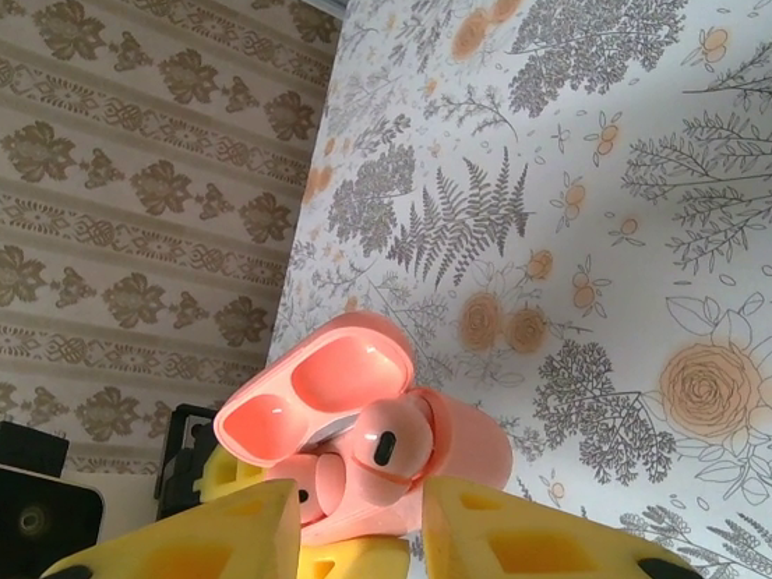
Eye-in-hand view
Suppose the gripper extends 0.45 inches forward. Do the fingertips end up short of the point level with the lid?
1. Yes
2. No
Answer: 1
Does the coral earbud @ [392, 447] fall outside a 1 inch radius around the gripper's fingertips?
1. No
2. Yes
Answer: 1
